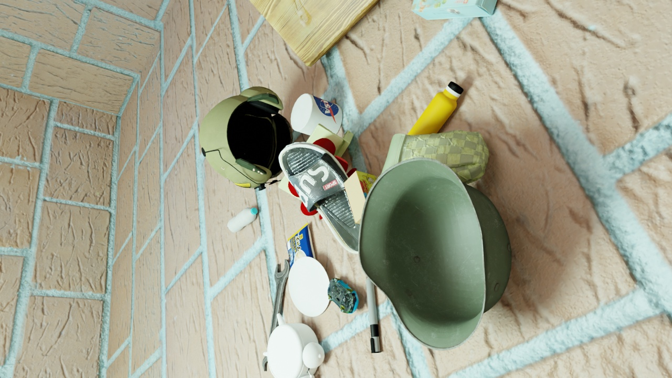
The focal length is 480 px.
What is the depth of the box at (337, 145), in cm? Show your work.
Opposite edges: (334, 132), (292, 196)
True span ≈ 17.5 cm
Span in the image = sqrt((334 - 292)^2 + (196 - 132)^2) = 77 px
Depth = focal length * true span / span in the image = 480 * 17.5 / 77 = 109.1 cm
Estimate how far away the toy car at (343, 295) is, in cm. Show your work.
Opposite edges: (329, 282), (356, 309)
True span ≈ 7.8 cm
Span in the image = sqrt((356 - 329)^2 + (309 - 282)^2) = 38 px
Depth = focal length * true span / span in the image = 480 * 7.8 / 38 = 98.5 cm
